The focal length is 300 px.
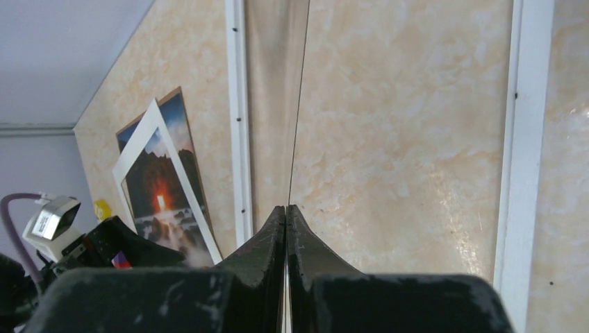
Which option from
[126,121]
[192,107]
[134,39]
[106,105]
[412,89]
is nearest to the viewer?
[412,89]

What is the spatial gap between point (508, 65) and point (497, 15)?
0.138ft

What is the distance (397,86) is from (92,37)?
65.3 centimetres

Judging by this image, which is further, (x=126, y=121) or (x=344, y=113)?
(x=126, y=121)

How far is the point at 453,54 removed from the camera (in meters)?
0.27

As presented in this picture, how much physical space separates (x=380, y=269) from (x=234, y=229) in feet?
0.81

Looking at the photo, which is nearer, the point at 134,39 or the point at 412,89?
the point at 412,89

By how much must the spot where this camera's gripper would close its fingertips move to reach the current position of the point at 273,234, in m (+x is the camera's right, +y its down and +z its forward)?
(-0.003, 0.002, -0.048)

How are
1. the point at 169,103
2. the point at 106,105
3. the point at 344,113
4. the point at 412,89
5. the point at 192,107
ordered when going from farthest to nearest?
the point at 106,105
the point at 169,103
the point at 192,107
the point at 344,113
the point at 412,89

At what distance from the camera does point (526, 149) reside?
0.747ft

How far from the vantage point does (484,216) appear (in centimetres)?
26.7

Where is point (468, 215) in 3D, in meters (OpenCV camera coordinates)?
(0.160, 0.043, 0.274)

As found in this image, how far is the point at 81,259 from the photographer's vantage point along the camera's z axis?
37.3 cm

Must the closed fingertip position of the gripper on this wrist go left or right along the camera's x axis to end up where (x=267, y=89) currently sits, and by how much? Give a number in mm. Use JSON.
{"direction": "left", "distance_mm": 33}

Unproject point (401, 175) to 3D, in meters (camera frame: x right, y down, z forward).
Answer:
(0.110, 0.007, 0.309)

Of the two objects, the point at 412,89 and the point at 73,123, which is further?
the point at 73,123

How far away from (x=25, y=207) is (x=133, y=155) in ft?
1.39

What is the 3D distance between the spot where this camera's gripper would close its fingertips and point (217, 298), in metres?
0.12

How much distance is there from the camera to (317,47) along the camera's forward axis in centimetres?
35.2

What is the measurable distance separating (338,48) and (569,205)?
9.99 inches

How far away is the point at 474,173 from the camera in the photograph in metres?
0.27

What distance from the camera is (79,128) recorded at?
2.884ft

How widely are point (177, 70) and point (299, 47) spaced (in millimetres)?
272

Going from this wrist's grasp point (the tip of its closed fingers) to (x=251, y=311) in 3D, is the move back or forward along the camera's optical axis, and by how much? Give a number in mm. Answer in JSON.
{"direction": "back", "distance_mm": 101}

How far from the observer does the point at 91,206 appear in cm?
92.7

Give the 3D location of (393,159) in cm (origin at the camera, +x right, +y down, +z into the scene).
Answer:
(10.3, -0.9, 31.2)

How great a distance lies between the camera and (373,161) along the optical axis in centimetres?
32.6
